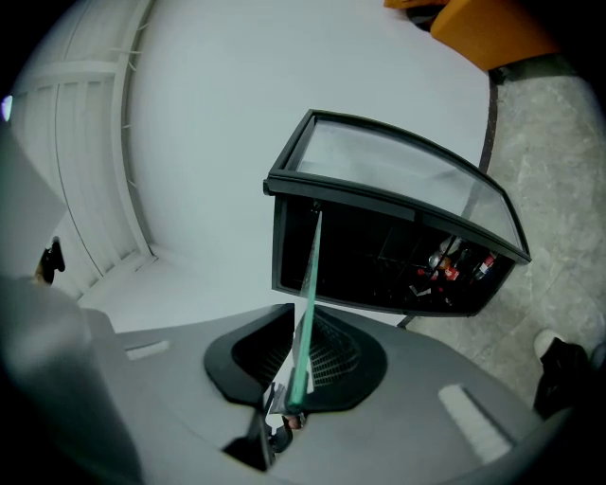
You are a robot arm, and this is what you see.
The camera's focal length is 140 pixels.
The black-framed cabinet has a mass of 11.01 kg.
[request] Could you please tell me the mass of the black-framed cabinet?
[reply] 11.01 kg
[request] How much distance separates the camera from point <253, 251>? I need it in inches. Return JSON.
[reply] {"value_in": 35.9}
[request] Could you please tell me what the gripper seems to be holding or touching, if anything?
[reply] A long, thin greenish strip
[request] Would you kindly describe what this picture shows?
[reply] A wide-angle view from a grey gripper shows a black-framed cabinet with a clear panel and some red and pale items inside, set against a white surface beside a grey floor.
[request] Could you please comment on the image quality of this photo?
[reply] The image has strong fisheye distortion with dark corners, and it looks a little soft.
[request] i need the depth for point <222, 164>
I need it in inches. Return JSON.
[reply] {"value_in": 25.7}
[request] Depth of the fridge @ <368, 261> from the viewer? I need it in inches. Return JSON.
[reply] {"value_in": 25.7}
